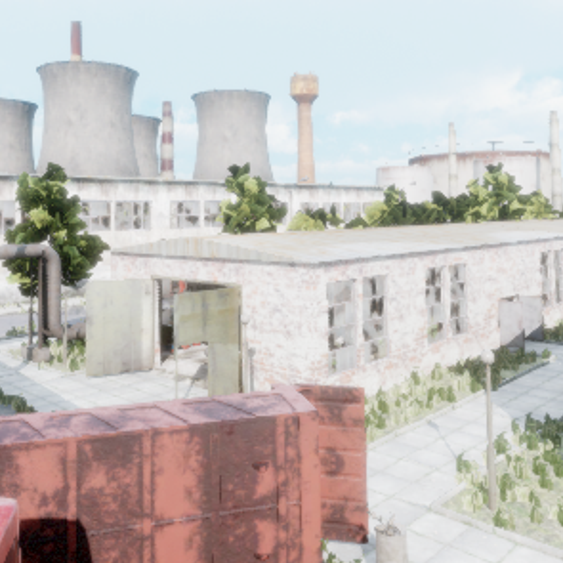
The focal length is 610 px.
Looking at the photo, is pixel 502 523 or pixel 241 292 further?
pixel 241 292

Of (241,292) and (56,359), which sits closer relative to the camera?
(241,292)

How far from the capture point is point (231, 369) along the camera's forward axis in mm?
21804

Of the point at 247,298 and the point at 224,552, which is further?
the point at 247,298

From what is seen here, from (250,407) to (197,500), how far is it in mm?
1724

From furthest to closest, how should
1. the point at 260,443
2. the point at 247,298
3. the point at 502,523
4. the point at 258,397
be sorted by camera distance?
the point at 247,298 > the point at 502,523 > the point at 258,397 > the point at 260,443

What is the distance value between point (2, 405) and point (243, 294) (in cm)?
935

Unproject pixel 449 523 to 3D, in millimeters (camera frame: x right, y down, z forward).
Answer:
(3540, 4981, 14045)

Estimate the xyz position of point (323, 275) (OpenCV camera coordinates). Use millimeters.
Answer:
(1383, -313, 20706)

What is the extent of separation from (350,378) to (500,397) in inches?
214

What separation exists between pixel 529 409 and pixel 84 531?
1574cm

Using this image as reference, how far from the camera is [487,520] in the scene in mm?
14185

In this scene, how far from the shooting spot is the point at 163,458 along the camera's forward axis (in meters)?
10.7

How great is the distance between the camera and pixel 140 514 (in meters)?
10.7

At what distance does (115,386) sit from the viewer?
81.5 ft

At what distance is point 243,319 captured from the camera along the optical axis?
19.6 meters

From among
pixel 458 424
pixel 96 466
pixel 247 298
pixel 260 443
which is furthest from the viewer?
pixel 247 298

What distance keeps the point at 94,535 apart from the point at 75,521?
1.28 feet

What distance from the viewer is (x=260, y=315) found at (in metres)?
22.2

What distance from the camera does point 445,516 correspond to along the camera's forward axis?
1435 centimetres

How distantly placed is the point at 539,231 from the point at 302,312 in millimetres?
23125

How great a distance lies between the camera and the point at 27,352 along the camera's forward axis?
2937 centimetres

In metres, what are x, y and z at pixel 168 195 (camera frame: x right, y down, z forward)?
(-10.59, -8.25, 56.45)
